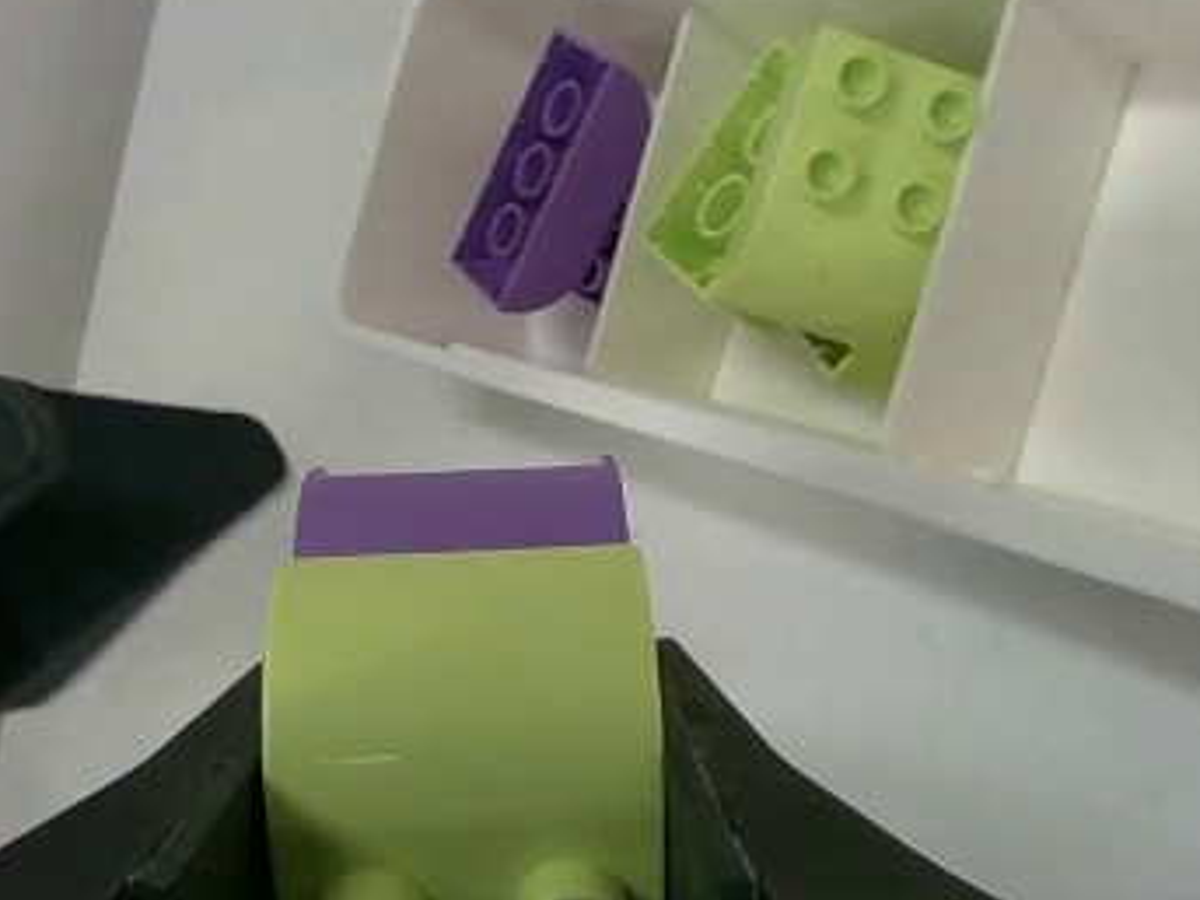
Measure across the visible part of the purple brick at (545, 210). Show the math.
Real span: about 6.1 cm
Opposite edges: (503, 305), (615, 59)
Span in pixels = sqrt((615 - 503)^2 + (305 - 59)^2) = 270 px
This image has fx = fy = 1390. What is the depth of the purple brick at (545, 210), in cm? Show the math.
Depth = focal length * real span / span in pixels = 1390 * 6.1 / 270 = 31.4 cm
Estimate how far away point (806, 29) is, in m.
0.284
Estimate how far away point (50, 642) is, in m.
0.233
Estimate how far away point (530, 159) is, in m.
0.332
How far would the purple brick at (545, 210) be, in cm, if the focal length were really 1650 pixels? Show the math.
Depth = focal length * real span / span in pixels = 1650 * 6.1 / 270 = 37.3 cm
